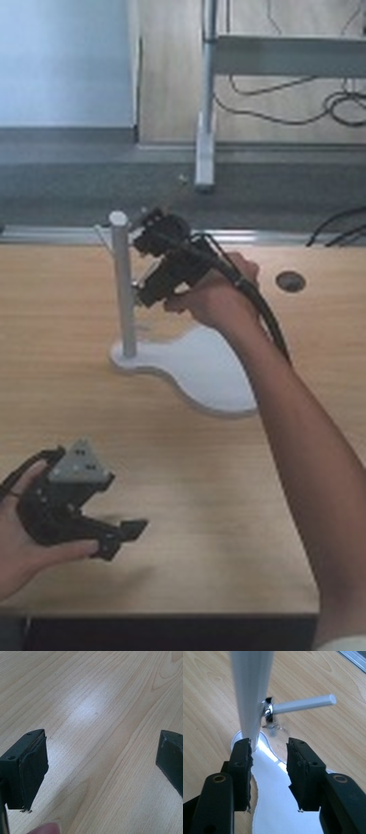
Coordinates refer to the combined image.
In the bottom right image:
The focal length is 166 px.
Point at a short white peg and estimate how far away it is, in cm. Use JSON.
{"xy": [303, 704], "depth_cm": 11.5}
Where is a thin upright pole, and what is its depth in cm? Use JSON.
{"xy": [252, 688], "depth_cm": 9.7}
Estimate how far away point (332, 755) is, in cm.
26.1
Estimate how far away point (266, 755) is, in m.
0.25
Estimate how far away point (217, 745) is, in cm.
26.4
